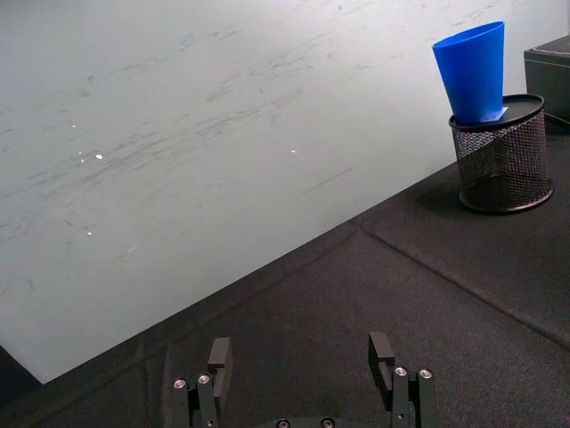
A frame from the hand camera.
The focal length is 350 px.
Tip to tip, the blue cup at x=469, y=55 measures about 94 millimetres.
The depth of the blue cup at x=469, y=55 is 319 millimetres.
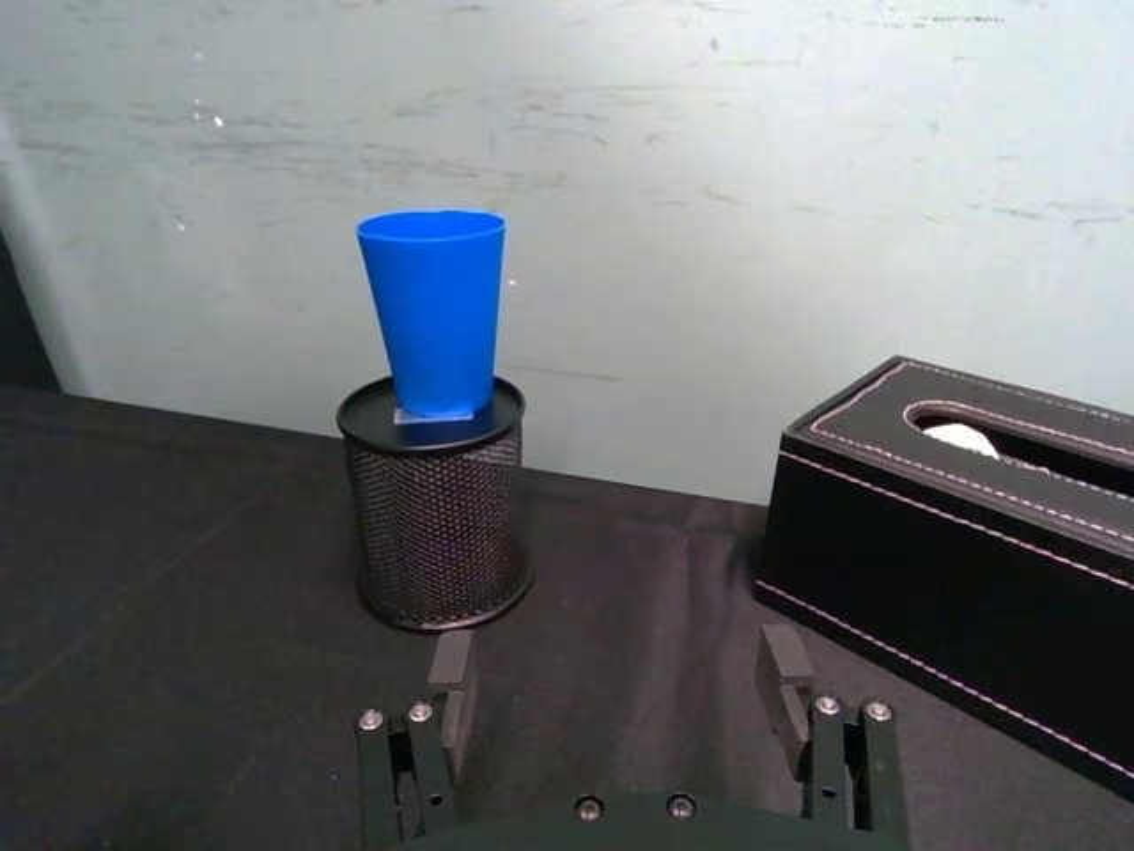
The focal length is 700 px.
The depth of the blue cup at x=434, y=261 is 272 millimetres.
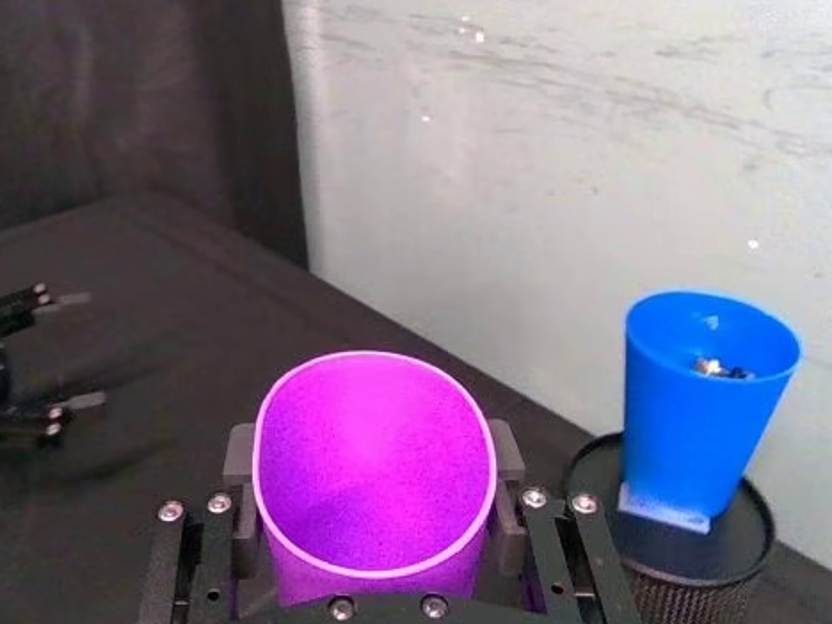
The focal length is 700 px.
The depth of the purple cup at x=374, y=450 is 167 millimetres.
